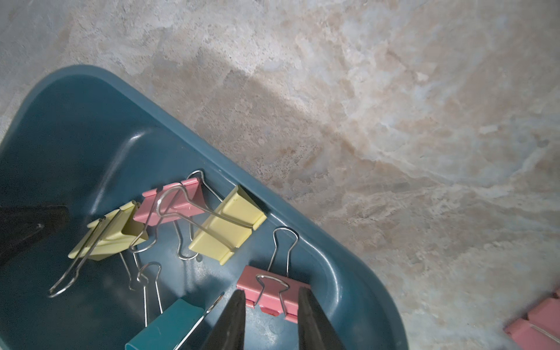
1. Which way should the dark teal plastic tub @ [92, 146] slide to reach the nearer side edge of the photo, left or right? Format: JSON
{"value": "left"}
2. If this photo were rotated 360 degrees, which side would the dark teal plastic tub @ [92, 146] be on, right or left? Format: JSON
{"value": "left"}
